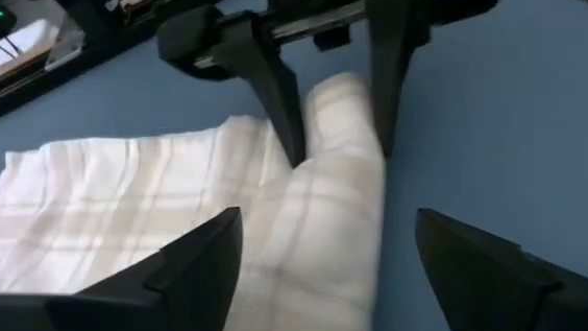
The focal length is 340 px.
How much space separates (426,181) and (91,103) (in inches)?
14.85

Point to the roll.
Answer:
(332,218)

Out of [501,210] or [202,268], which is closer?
[202,268]

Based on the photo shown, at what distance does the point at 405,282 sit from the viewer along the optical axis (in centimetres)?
16.7

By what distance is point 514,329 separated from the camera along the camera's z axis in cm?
6.4

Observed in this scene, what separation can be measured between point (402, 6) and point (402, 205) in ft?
0.35

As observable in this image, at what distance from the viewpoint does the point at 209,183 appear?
0.23m

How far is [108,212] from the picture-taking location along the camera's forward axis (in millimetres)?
254

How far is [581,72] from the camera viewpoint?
20.6 centimetres

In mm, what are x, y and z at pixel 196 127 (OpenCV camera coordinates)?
(-84, -32, 293)

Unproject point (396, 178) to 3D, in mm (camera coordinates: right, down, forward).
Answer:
(64, 8, 208)

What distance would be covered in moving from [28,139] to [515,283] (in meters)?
0.49

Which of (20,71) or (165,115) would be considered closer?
(165,115)

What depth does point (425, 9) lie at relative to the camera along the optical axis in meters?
0.17

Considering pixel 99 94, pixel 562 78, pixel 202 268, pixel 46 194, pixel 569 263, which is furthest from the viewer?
pixel 99 94

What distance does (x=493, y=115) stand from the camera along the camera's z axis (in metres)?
0.21

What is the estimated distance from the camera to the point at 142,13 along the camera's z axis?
431 millimetres

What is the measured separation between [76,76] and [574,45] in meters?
0.53
